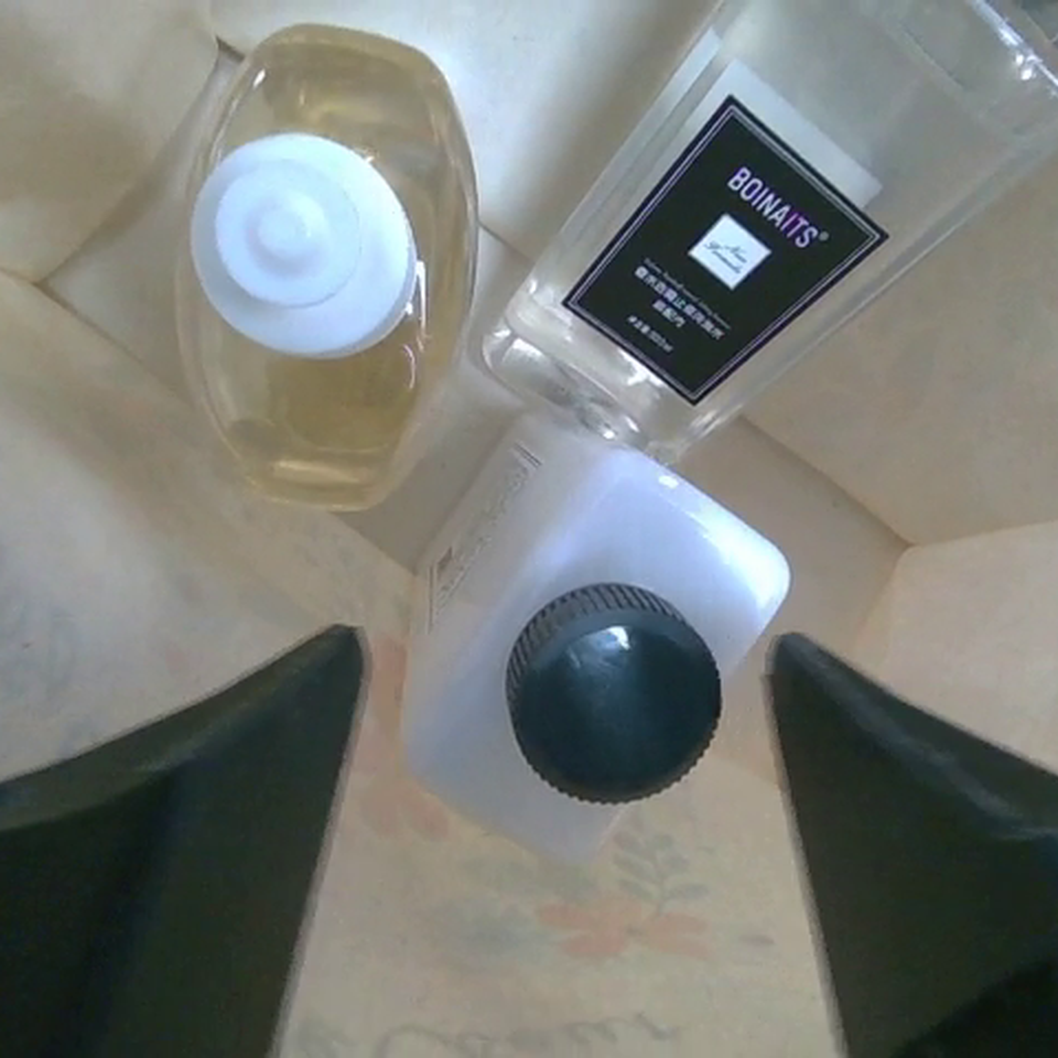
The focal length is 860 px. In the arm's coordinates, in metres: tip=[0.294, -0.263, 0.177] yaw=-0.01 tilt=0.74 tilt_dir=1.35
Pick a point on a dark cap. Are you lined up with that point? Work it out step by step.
Dark cap: pixel (605, 684)
Going straight down, the gripper lands at: (555, 648)
Gap right in the image ≈ 0.005 m
Gap up in the image ≈ -0.002 m
Image right, in the arm's axes = (cos(yaw), sin(yaw)) = (cos(-0.01), sin(-0.01)) = (1.000, -0.010)
Image up, in the arm's axes = (-sin(yaw), cos(yaw)) = (0.010, 1.000)
Move = gap right * image right + gap up * image up = 0.005 * (1.000, -0.010) + (-0.002) * (0.010, 1.000) = (0.005, -0.002) m
New position = tip + move = (0.294, -0.263) + (0.005, -0.002) = (0.299, -0.265) m
Distance to move = sqrt(0.005^2 + (-0.002)^2) = 0.005 m
Lined up (within 0.02 m)? 0.005 < 0.02, so yes
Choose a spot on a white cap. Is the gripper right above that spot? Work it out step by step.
White cap: pixel (318, 265)
Going straight down, the gripper lands at: (555, 648)
Gap right in the image ≈ -0.036 m
Gap up in the image ≈ 0.060 m
Image right, in the arm's axes = (cos(yaw), sin(yaw)) = (cos(-0.01), sin(-0.01)) = (1.000, -0.010)
Image up, in the arm's axes = (-sin(yaw), cos(yaw)) = (0.010, 1.000)
Move = gap right * image right + gap up * image up = -0.036 * (1.000, -0.010) + 0.060 * (0.010, 1.000) = (-0.035, 0.060) m
New position = tip + move = (0.294, -0.263) + (-0.035, 0.060) = (0.259, -0.203) m
Distance to move = sqrt((-0.035)^2 + 0.060^2) = 0.069 m
Lined up (within 0.02 m)? 0.069 >= 0.02, so no
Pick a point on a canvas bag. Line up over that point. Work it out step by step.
Canvas bag: pixel (20, 574)
Going straight down, the gripper lands at: (555, 648)
Gap right in the image ≈ -0.084 m
Gap up in the image ≈ 0.015 m
Image right, in the arm's axes = (cos(yaw), sin(yaw)) = (cos(-0.01), sin(-0.01)) = (1.000, -0.010)
Image up, in the arm's axes = (-sin(yaw), cos(yaw)) = (0.010, 1.000)
Move = gap right * image right + gap up * image up = -0.084 * (1.000, -0.010) + 0.015 * (0.010, 1.000) = (-0.084, 0.016) m
New position = tip + move = (0.294, -0.263) + (-0.084, 0.016) = (0.210, -0.247) m
Distance to move = sqrt((-0.084)^2 + 0.016^2) = 0.086 m
Already lined up (within 0.02 m)? 0.086 >= 0.02, so no
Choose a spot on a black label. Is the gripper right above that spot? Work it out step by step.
Black label: pixel (748, 221)
Going straight down, the gripper lands at: (555, 648)
Gap right in the image ≈ 0.057 m
Gap up in the image ≈ 0.086 m
Image right, in the arm's axes = (cos(yaw), sin(yaw)) = (cos(-0.01), sin(-0.01)) = (1.000, -0.010)
Image up, in the arm's axes = (-sin(yaw), cos(yaw)) = (0.010, 1.000)
Move = gap right * image right + gap up * image up = 0.057 * (1.000, -0.010) + 0.086 * (0.010, 1.000) = (0.058, 0.085) m
New position = tip + move = (0.294, -0.263) + (0.058, 0.085) = (0.352, -0.178) m
Distance to move = sqrt(0.058^2 + 0.085^2) = 0.103 m
Lined up (within 0.02 m)? 0.103 >= 0.02, so no
